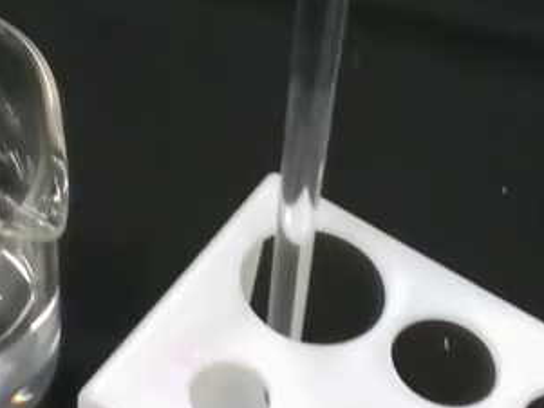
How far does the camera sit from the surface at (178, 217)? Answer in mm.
344mm
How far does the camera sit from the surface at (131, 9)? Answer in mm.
399mm
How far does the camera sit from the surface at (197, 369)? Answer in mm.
209mm
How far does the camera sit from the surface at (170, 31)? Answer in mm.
396mm
